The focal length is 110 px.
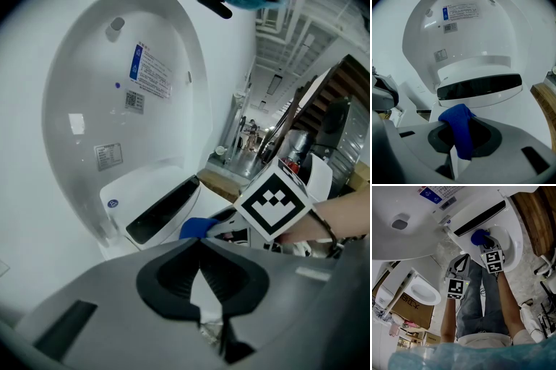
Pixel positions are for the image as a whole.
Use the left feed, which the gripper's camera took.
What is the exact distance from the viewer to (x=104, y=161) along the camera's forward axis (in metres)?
0.16

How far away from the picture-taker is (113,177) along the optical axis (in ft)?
0.59

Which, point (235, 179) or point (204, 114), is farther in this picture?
point (235, 179)

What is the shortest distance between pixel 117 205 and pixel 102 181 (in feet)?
0.19

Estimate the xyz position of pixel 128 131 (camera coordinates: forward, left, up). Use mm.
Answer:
(186, 108, 100)

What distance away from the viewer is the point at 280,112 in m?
3.00

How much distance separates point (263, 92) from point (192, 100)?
4.37 m

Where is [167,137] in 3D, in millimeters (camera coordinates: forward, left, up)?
(294, 51, 134)

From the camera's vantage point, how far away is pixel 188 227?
0.20 m

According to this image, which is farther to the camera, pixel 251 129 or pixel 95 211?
pixel 251 129

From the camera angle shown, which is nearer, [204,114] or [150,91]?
[150,91]

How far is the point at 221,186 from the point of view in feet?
3.64

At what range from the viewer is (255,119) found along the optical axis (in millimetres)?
3853

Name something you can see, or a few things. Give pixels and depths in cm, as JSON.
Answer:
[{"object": "cloth", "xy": [194, 227], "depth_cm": 18.7}]

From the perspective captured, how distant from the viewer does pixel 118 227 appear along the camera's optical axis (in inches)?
6.95

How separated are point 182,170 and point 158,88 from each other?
27.3cm

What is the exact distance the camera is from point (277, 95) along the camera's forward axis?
2.15 meters

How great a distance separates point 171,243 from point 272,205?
0.358 feet
